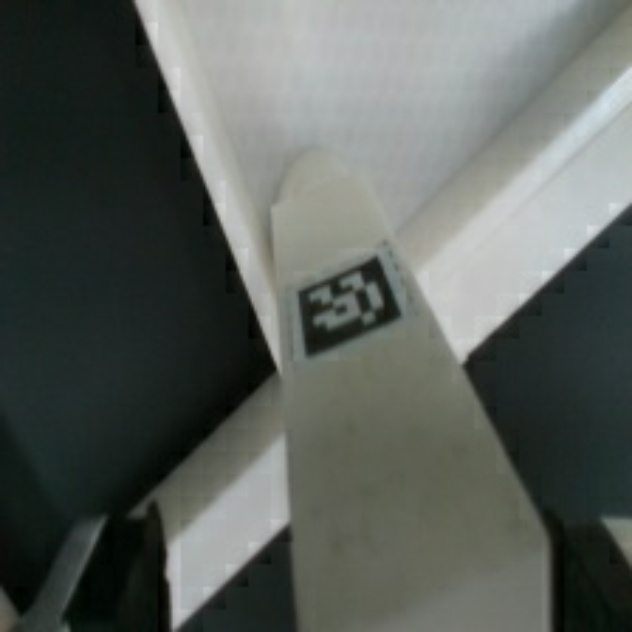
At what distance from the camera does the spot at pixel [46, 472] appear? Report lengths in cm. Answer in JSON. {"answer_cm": 19.0}
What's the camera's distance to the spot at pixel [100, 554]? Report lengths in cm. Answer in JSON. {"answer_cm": 7.6}
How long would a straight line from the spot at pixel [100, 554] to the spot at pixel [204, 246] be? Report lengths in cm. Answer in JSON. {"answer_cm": 10.8}
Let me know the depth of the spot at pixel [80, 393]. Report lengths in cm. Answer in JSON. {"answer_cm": 18.4}
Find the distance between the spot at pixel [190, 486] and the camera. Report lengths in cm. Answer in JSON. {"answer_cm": 18.5}
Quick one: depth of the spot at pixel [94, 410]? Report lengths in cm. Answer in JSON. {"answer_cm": 18.7}
